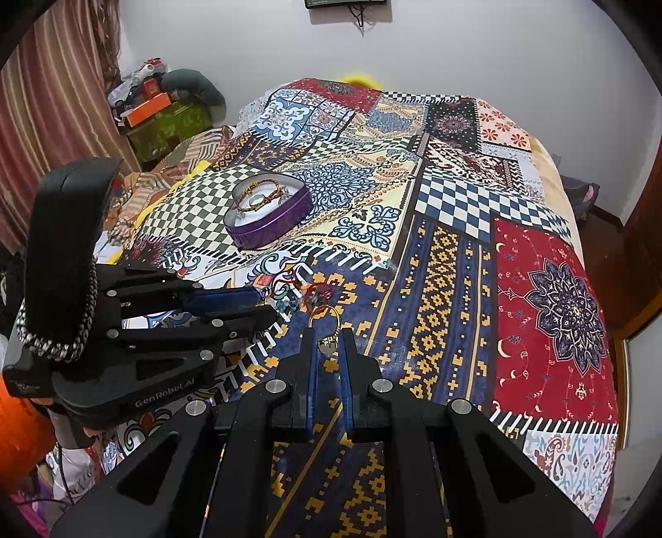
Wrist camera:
From this vantage point, how far off is point [248, 321]?
A: 0.089 meters B: 0.157 meters
Answer: B
Is it the cluttered green shelf seen at [166, 116] or the bed seen at [455, 269] that's farther from the camera?
A: the bed B: the cluttered green shelf
Answer: B
How far would I have to move to get from the cluttered green shelf seen at [166, 116] to point [129, 147] in a straight line?
A: 1.343 meters B: 0.431 meters C: 0.761 meters
Answer: B
What's the as-the-crow-flies distance from point [301, 396] to the bed seen at [455, 269]?
A: 0.096 meters B: 0.055 meters C: 0.169 meters D: 0.297 meters
Answer: C
I need to know which of point [301, 396] and point [129, 147] is farther from the camera.
A: point [129, 147] B: point [301, 396]
Answer: A
So how far away from us is point [227, 362] in this picture?
A: 0.094 meters B: 0.380 meters C: 0.150 meters D: 0.239 meters
Answer: C
How far off is point [182, 129] from whoever took this picture?
A: 1.248 meters B: 0.783 meters
Answer: A
